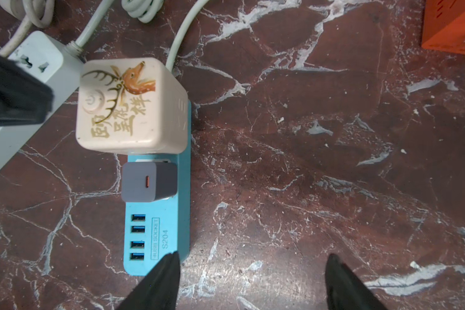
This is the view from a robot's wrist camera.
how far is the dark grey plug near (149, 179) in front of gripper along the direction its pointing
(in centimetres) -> 6.7 cm in the pointing direction.
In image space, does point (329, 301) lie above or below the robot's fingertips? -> Point (329, 301) appears below the robot's fingertips in the photo.
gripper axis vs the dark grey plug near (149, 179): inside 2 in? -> No.
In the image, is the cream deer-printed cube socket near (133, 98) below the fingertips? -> No.
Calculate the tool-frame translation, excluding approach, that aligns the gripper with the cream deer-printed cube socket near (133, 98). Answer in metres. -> Move the gripper 0.076 m to the left and 0.053 m up.
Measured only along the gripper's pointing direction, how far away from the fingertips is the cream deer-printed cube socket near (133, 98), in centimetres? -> 7.1 cm ahead.
